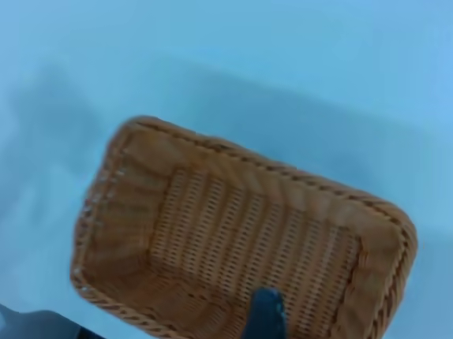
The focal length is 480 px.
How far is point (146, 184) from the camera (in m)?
0.57
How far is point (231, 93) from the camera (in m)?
0.63
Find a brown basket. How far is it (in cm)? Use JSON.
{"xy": [193, 221], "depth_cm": 59.1}
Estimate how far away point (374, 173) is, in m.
0.56
